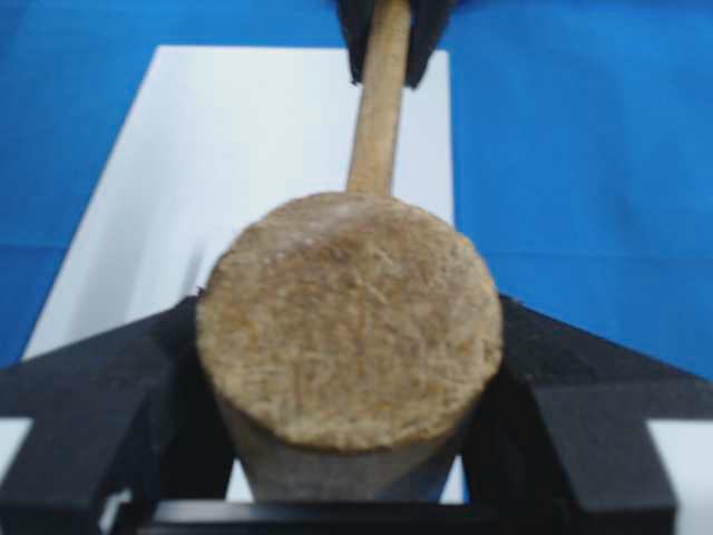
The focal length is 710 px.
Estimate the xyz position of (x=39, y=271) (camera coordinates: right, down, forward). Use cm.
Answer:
(-18.0, 0.3, 41.6)

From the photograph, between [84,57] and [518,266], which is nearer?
[518,266]

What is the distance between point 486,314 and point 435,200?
359 mm

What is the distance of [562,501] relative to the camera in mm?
87

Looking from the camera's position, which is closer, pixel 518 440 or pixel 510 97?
pixel 518 440

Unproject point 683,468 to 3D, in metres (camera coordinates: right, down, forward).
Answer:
(0.039, 0.024, 0.082)

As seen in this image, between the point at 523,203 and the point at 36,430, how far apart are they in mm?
388

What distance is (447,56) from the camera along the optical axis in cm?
54.6

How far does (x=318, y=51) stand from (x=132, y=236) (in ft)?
0.729

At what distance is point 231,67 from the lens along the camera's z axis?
1.785 feet

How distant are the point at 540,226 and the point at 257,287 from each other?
0.363 meters

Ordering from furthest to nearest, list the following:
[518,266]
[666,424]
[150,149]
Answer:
1. [150,149]
2. [518,266]
3. [666,424]

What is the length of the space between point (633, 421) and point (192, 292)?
335mm

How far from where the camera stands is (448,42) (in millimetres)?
560

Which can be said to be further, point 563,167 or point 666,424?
point 563,167

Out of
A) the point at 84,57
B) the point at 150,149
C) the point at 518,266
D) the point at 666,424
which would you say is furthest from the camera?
the point at 84,57

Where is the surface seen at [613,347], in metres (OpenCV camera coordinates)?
(0.041, 0.013, 0.109)

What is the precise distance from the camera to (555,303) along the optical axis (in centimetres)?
39.2

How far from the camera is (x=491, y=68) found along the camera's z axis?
536mm

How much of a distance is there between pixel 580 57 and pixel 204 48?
0.962 feet

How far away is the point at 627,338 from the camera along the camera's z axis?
37.6 centimetres

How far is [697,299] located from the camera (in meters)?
0.391

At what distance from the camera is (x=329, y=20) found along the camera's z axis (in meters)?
0.587
